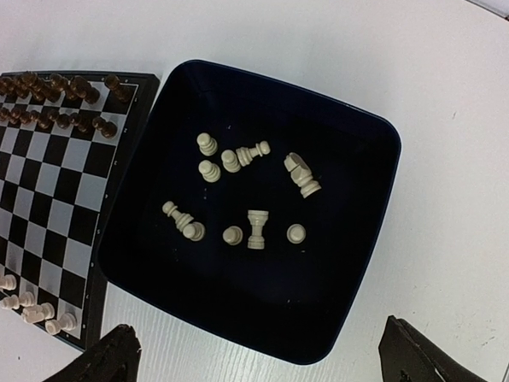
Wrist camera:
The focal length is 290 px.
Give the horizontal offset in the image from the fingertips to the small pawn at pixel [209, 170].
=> 3.8 cm left.
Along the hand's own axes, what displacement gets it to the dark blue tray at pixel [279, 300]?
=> 1.7 cm right, 9.5 cm down, 11.0 cm forward.
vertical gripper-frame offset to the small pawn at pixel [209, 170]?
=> 0.3 cm up.
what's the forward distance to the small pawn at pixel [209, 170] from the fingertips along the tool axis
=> 15.4 cm.
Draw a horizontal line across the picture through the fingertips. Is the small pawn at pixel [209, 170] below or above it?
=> Above.
